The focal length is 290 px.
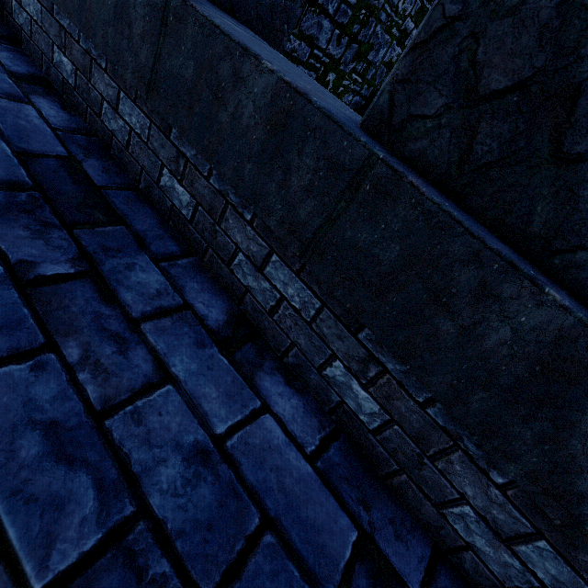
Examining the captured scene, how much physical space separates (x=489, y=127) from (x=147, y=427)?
1.63m

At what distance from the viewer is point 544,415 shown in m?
0.94

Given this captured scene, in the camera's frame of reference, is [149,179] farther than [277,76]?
Yes

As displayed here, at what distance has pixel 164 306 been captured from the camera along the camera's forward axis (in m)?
1.43

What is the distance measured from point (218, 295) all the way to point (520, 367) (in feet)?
4.56

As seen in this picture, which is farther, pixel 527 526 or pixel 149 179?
pixel 149 179

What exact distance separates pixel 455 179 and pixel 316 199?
1.80 ft

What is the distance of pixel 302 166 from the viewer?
1.23 metres

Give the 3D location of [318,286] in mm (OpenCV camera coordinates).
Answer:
(111, -35, 1336)

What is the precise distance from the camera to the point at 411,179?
1.01m

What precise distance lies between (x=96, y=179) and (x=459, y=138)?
78.3 inches

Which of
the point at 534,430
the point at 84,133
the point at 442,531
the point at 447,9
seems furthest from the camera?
the point at 84,133

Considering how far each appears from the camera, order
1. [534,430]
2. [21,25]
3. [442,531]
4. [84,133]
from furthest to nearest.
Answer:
[21,25] → [84,133] → [442,531] → [534,430]

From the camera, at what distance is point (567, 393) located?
2.94 ft

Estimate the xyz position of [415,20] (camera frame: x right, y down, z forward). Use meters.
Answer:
(2.71, -6.09, 6.55)

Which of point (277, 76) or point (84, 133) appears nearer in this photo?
point (277, 76)

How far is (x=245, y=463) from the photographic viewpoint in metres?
1.13

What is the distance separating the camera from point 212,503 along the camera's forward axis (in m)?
0.99

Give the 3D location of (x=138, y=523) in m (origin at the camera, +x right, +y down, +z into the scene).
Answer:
(-0.47, 0.69, 0.88)

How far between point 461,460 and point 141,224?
1.96 m

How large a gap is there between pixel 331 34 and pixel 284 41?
3687 millimetres

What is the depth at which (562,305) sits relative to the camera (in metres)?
0.86

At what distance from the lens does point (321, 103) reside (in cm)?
118
